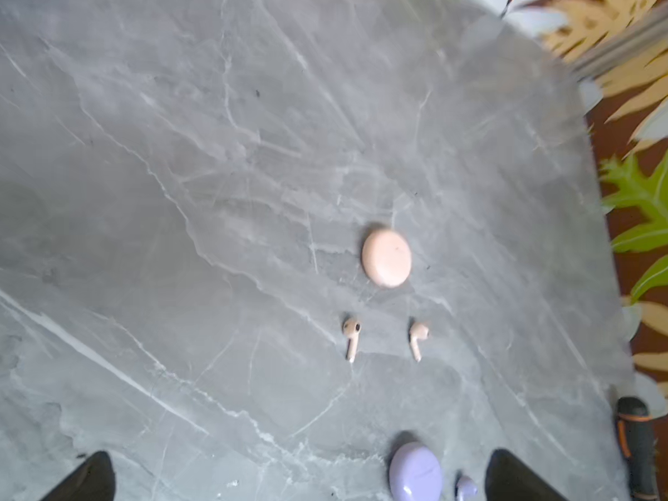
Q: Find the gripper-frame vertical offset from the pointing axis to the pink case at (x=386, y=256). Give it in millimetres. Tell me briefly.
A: Move 59 millimetres down.
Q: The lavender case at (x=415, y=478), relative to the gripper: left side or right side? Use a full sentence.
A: The lavender case at (x=415, y=478) is positioned to the gripper's right.
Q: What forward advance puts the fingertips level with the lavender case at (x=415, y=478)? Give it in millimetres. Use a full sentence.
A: The along-axis distance from the fingertips to the lavender case at (x=415, y=478) works out to 130 millimetres.
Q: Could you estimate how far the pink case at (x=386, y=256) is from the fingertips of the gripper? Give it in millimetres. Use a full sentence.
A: From the end effector fingertips to the pink case at (x=386, y=256) it is 257 millimetres.
